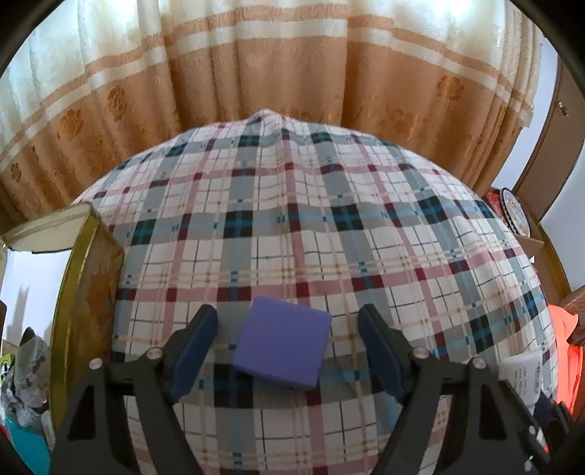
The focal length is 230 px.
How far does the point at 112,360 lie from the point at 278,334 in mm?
111

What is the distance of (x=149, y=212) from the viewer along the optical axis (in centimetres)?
16.3

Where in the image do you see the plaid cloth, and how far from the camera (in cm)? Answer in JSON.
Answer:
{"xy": [293, 219], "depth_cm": 15.5}

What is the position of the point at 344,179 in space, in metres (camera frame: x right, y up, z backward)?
(0.050, 0.060, -0.180)

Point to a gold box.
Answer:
(88, 292)

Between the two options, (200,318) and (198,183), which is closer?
(200,318)

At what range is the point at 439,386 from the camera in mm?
51

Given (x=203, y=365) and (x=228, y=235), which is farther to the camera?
(x=228, y=235)

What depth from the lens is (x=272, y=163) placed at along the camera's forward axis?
0.618 ft

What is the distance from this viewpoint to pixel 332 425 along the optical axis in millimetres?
84

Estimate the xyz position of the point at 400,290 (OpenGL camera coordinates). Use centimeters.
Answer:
(7.2, -2.5, -12.7)

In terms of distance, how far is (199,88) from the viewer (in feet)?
1.024

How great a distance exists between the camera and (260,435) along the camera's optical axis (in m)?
0.082

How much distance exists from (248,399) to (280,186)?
0.150 m

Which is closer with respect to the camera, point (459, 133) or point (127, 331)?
point (127, 331)

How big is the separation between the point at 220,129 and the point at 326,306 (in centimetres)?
22.7

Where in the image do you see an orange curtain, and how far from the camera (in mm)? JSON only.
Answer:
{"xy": [293, 73], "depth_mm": 298}

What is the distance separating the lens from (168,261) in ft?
0.457

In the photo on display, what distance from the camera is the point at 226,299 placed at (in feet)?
0.412

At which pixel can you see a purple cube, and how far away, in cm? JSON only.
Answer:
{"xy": [283, 344], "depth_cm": 9.5}

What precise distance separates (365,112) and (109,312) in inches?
19.59
